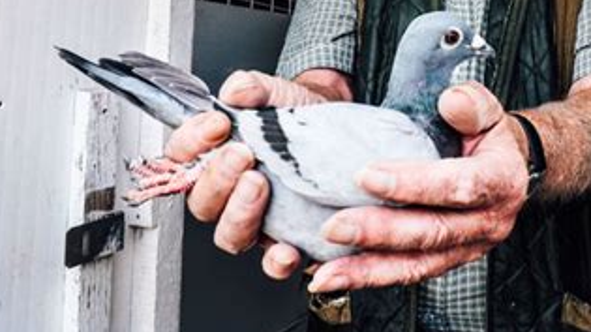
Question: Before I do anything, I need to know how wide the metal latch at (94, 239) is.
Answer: I'd say 3.4 centimeters.

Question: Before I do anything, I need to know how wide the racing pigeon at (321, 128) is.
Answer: I'd say 10.5 centimeters.

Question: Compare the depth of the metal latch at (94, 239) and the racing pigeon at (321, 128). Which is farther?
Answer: I'd go with the metal latch.

